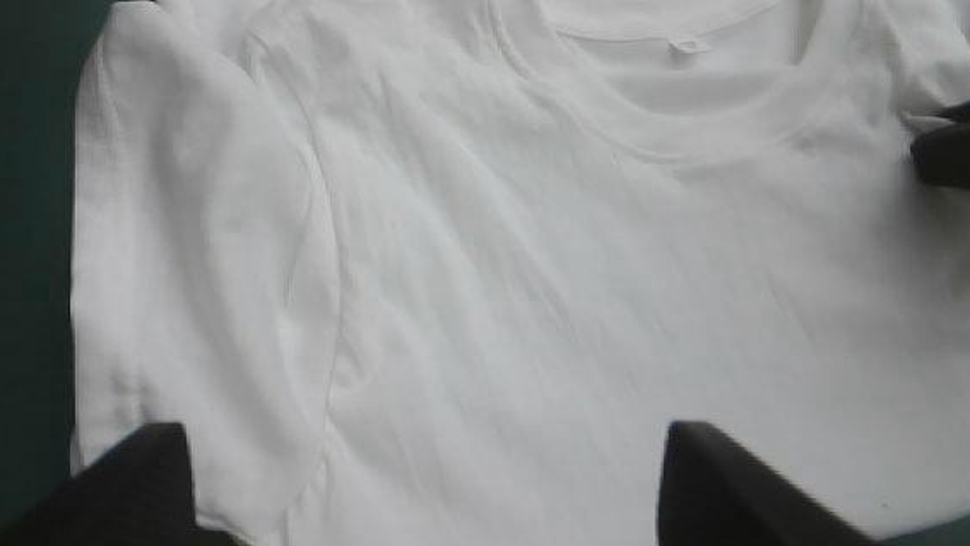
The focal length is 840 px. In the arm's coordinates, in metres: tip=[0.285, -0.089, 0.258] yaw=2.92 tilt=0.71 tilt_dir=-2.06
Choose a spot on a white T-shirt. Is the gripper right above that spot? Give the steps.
White T-shirt: pixel (488, 219)
Going straight down, the gripper lands at: (316, 518)
Offset right in the picture ≈ 0.066 m
Offset up in the picture ≈ 0.112 m
Picture right, in the arm's axes = (cos(yaw), sin(yaw)) = (cos(2.92), sin(2.92)) = (-0.976, 0.220)
Picture up, in the arm's axes = (-sin(yaw), cos(yaw)) = (-0.220, -0.976)
Move = offset right × picture right + offset up × picture up = 0.066 × (-0.976, 0.220) + 0.112 × (-0.220, -0.976) = (-0.089, -0.095) m
Goal = tip + move = (0.285, -0.089) + (-0.089, -0.095) = (0.196, -0.184) m
Distance to move = √((-0.089)² + (-0.095)²) = 0.130 m
Lined up (within 0.02 m)? 0.130 ≥ 0.02, so no
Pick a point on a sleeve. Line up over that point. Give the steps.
Sleeve: pixel (202, 237)
Going straight down, the gripper lands at: (316, 518)
Offset right in the picture ≈ -0.042 m
Offset up in the picture ≈ 0.094 m
Picture right, in the arm's axes = (cos(yaw), sin(yaw)) = (cos(2.92), sin(2.92)) = (-0.976, 0.220)
Picture up, in the arm's axes = (-sin(yaw), cos(yaw)) = (-0.220, -0.976)
Move = offset right × picture right + offset up × picture up = -0.042 × (-0.976, 0.220) + 0.094 × (-0.220, -0.976) = (0.020, -0.101) m
Goal = tip + move = (0.285, -0.089) + (0.020, -0.101) = (0.305, -0.190) m
Distance to move = √(0.020² + (-0.101)²) = 0.103 m
Lined up before the move (within 0.02 m)? 0.103 ≥ 0.02, so no
